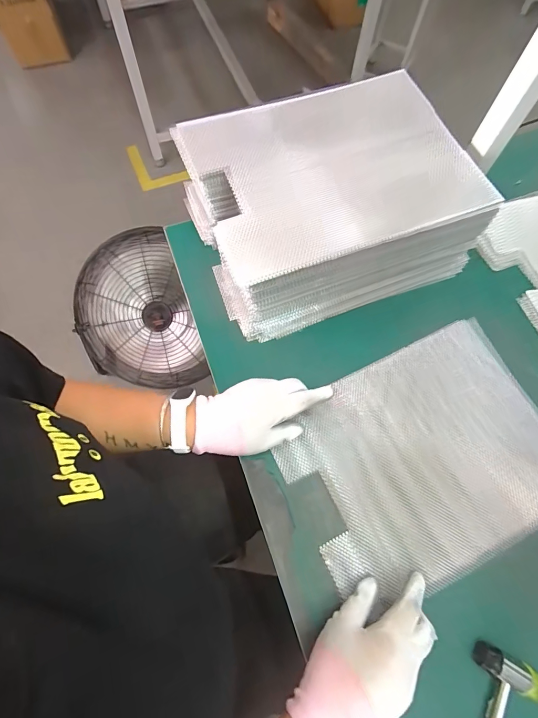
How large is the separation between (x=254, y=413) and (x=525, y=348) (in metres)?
0.400

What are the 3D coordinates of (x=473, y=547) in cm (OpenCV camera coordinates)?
(22.8, 21.1, 41.4)

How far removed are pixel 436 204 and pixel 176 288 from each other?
0.714 meters

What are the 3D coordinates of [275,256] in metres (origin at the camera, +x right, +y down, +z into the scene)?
(0.007, -0.112, 0.404)

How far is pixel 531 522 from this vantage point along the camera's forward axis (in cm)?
41.9

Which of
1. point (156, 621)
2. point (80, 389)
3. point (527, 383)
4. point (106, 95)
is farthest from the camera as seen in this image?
point (106, 95)

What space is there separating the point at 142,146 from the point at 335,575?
1874 millimetres

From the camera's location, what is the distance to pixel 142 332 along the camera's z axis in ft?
3.350

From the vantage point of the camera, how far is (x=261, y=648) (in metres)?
0.549

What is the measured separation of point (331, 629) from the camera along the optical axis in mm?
365

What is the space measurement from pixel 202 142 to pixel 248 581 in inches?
26.51

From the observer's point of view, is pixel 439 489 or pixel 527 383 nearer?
pixel 439 489

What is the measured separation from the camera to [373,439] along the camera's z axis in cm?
46.5

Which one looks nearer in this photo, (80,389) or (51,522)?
(51,522)

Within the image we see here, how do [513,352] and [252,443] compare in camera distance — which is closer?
[252,443]

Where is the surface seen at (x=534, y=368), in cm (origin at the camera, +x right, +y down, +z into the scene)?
(36.2, 1.3, 50.6)

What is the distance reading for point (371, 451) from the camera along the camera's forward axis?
46.2cm

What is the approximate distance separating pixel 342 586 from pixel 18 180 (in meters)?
2.453

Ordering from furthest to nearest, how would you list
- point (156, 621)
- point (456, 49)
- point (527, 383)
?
point (456, 49) → point (527, 383) → point (156, 621)

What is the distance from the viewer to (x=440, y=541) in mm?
419

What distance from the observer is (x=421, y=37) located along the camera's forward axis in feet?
5.937

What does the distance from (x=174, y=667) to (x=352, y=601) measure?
0.202m

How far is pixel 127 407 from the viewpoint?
16.16 inches
